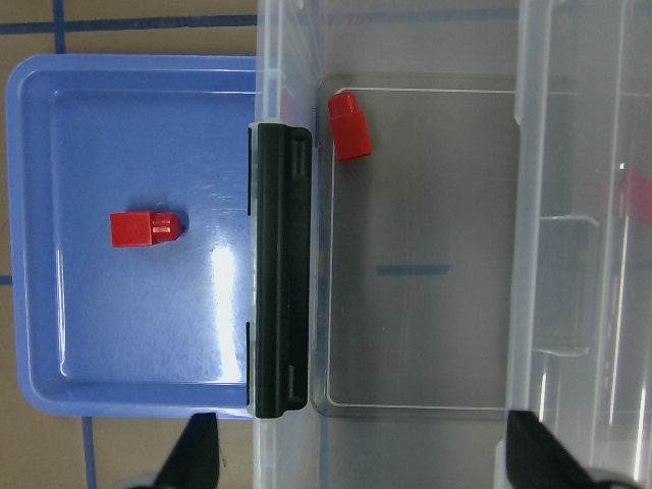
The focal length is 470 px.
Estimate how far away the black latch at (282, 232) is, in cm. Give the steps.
True size ≈ 17.6 cm
Edge pixels: (282, 125), (282, 413)
Size in pixels = 413 − 125 = 288 px
Depth = focal length × true size / size in pixels = 470 × 17.6 / 288 = 28.7 cm
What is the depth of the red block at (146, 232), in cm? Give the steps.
True size ≈ 3.0 cm
Edge pixels: (145, 211), (147, 244)
Size in pixels = √((147 − 145)² + (244 − 211)²) = 33 px
Depth = focal length × true size / size in pixels = 470 × 3.0 / 33 = 42.7 cm
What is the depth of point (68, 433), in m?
0.47
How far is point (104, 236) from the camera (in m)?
0.46
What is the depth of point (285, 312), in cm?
28.9
